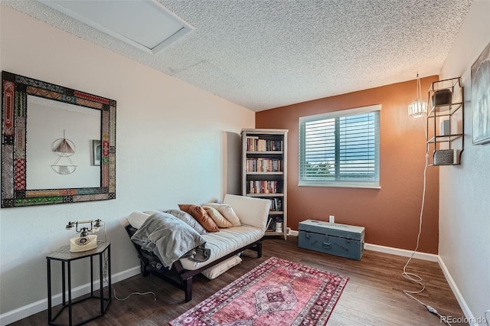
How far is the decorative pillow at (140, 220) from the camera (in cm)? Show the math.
Edge pixels: (145, 212), (132, 227)
True size across the line of sight ≈ 20.4 cm
Size in the image = sqrt((145 - 132)^2 + (227 - 212)^2) = 20 px
Focal length ≈ 210 px
Distance from the camera = focal length * true size / size in the image = 210 * 20.4 / 20 = 214.2 cm
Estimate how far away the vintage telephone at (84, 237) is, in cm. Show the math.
Edge pixels: (66, 225), (103, 224)
True size across the line of sight ≈ 30.6 cm
Size in the image = sqrt((103 - 66)^2 + (225 - 224)^2) = 37 px
Distance from the camera = focal length * true size / size in the image = 210 * 30.6 / 37 = 173.7 cm
